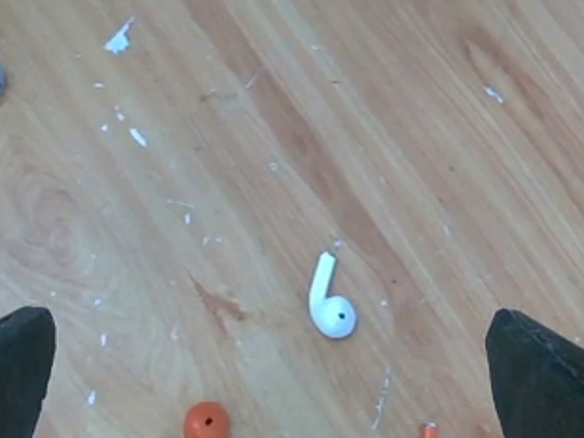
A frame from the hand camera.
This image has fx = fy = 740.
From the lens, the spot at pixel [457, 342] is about 28.9 centimetres away.
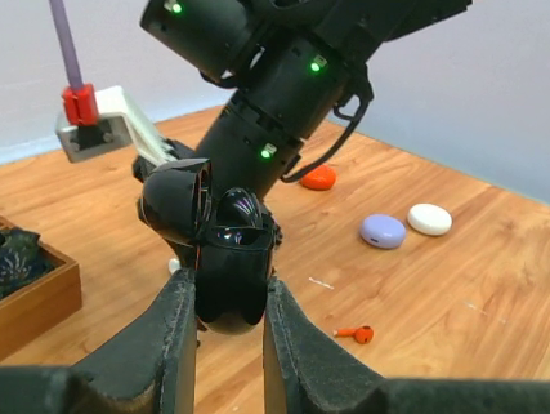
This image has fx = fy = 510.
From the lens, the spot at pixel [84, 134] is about 28.2 centimetres away.
